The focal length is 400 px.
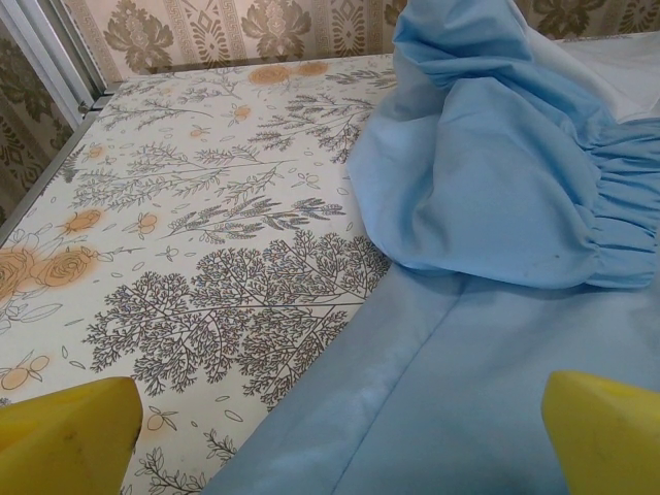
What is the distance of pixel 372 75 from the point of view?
0.355 metres

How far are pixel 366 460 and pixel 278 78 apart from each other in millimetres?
334

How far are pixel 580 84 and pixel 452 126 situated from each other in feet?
0.282

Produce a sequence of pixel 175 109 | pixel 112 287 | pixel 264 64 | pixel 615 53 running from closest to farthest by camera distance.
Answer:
pixel 112 287 < pixel 615 53 < pixel 175 109 < pixel 264 64

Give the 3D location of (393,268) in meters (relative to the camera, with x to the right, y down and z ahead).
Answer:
(0.029, 0.010, 0.193)

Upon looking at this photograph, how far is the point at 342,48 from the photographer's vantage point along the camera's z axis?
16.20 inches

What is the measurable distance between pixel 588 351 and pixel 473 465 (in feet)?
0.206

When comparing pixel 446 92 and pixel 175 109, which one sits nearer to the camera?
pixel 446 92

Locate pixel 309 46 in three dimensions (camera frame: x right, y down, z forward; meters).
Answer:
(-0.024, -0.206, 0.409)

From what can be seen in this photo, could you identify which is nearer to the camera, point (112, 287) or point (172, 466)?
point (172, 466)

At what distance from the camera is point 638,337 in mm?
147

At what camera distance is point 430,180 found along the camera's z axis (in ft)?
0.681

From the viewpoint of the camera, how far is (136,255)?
9.16 inches

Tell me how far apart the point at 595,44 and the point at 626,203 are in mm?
195

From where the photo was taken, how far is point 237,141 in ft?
0.993

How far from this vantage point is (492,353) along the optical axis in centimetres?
14.8

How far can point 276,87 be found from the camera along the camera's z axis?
35.6 cm
